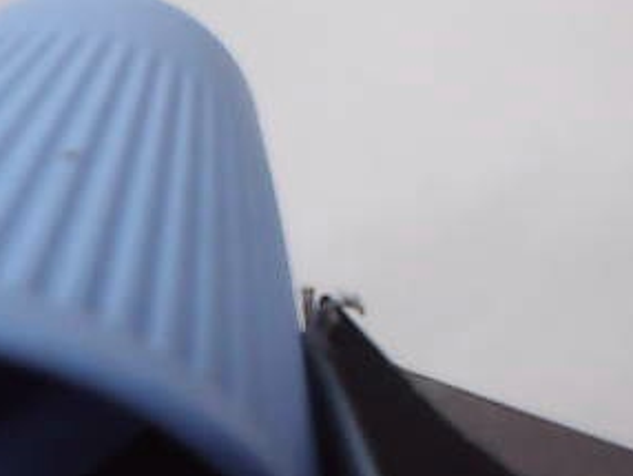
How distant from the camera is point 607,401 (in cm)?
88.5

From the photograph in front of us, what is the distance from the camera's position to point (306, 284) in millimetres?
1078

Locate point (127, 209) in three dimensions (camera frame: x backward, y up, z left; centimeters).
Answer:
(-9.8, 0.3, 1.9)

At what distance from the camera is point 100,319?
0.269ft

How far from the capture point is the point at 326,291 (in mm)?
1057

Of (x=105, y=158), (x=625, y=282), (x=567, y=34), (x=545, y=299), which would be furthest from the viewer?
(x=545, y=299)

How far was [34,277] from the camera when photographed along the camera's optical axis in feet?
0.272

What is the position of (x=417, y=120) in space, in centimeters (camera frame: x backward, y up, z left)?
(-89.1, 10.5, -9.1)

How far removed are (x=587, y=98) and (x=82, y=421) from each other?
2.237 ft

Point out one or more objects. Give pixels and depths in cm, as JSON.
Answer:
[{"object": "blue cups", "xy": [25, 249], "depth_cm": 8.6}]

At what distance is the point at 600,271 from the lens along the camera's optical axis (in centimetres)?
83.5

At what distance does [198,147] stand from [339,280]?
36.37 inches

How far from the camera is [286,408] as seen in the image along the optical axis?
0.096 m

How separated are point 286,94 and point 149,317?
905 millimetres

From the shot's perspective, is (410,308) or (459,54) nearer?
(459,54)

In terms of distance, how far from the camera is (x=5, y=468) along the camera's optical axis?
0.152 meters

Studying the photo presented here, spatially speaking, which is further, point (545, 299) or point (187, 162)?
point (545, 299)

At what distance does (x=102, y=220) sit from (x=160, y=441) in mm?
21
